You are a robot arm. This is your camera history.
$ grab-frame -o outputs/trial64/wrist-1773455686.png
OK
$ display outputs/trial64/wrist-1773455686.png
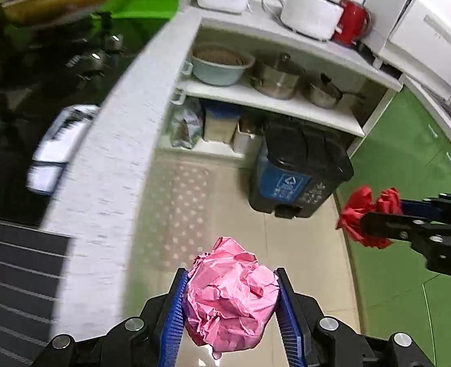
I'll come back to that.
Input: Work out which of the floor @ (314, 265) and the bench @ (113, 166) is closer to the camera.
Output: bench
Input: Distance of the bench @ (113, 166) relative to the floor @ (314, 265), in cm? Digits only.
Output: 108.7
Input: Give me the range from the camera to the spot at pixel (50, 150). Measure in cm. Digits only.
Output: 24.5
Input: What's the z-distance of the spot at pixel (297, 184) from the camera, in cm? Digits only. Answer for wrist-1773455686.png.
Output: 105.1
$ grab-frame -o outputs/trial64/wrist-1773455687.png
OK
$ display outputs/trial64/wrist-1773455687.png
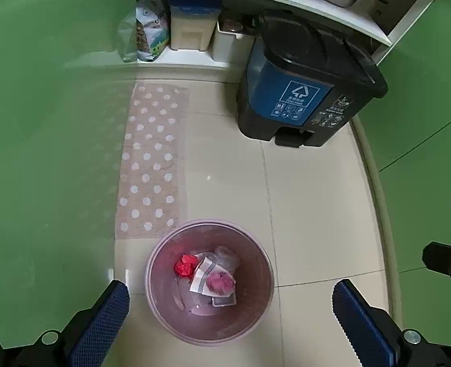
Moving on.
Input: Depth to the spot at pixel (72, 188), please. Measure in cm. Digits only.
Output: 32.5
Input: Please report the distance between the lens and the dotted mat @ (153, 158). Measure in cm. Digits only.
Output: 76.7
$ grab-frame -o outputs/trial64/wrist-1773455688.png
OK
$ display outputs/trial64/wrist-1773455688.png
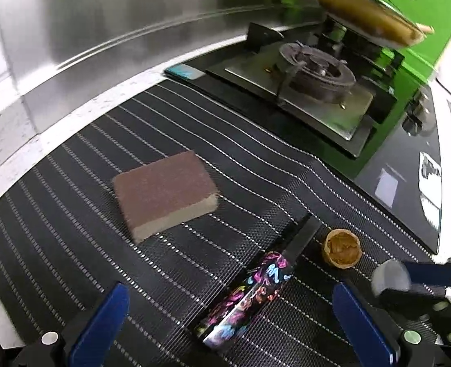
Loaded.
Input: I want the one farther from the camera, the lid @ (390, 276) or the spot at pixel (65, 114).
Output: spot at pixel (65, 114)
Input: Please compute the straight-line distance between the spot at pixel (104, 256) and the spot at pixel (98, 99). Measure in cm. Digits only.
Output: 20.5
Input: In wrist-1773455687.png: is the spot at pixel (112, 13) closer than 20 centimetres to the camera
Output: No.
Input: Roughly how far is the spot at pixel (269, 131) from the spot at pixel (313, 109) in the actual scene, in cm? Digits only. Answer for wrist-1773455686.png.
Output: 32.2
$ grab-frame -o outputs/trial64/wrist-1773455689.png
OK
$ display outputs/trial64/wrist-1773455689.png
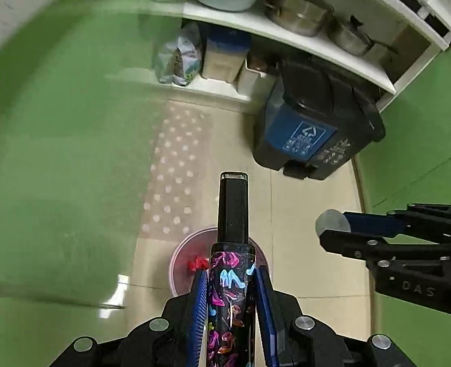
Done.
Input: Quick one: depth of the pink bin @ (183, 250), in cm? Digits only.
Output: 53.1
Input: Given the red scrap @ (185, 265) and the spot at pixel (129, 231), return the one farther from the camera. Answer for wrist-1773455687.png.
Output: spot at pixel (129, 231)
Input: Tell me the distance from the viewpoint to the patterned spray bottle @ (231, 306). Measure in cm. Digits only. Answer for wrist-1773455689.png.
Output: 10.3
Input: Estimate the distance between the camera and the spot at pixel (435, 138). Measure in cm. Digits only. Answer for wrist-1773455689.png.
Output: 65.5
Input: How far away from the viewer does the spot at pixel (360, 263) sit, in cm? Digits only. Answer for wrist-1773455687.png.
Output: 76.9
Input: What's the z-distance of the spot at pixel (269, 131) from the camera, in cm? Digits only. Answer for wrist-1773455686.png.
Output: 105.1
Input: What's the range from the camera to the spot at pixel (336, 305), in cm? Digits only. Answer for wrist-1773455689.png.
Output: 80.2
